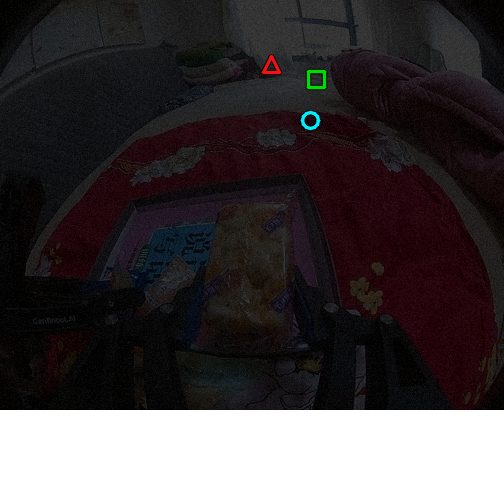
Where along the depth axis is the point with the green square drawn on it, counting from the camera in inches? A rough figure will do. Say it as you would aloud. forty-three inches
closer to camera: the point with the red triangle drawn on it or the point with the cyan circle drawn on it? the point with the cyan circle drawn on it
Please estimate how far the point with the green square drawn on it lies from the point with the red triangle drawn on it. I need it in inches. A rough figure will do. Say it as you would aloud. forty-eight inches
